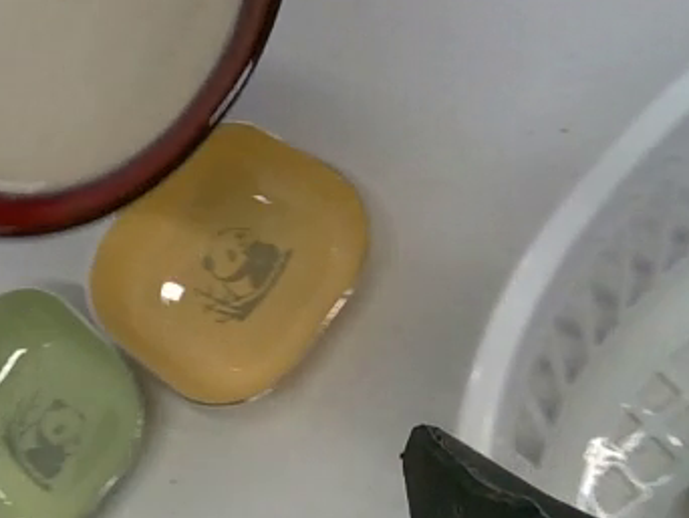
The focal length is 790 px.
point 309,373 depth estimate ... 42 centimetres
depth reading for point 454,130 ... 45 centimetres
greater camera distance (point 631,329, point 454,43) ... point 454,43
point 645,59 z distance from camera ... 44 centimetres
